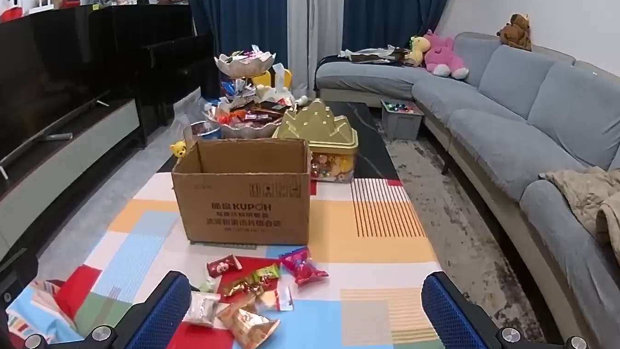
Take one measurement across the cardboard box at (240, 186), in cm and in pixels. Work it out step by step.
Physical span: about 20.3 cm
Edge pixels: (240, 139), (240, 243)
Span in pixels = 243 - 139 = 104 px
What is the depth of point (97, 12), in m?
1.273
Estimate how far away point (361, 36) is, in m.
2.541
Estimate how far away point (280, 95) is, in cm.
105.6
